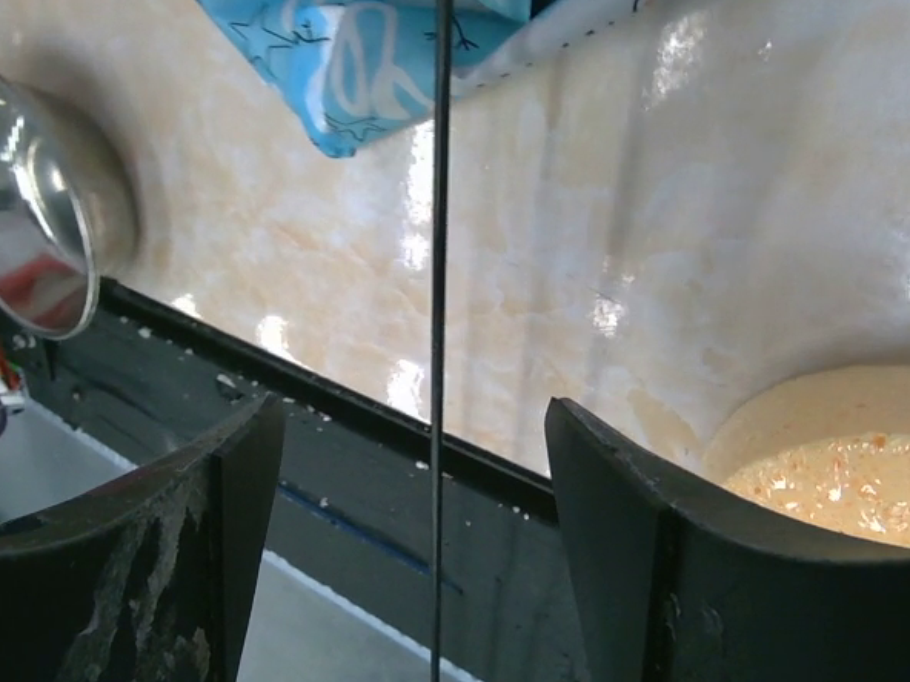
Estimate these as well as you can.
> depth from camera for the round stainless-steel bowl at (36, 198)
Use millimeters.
341 millimetres
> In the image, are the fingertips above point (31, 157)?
no
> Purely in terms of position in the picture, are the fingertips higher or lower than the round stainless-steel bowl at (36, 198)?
lower
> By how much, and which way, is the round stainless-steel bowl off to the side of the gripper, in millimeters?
221 millimetres left
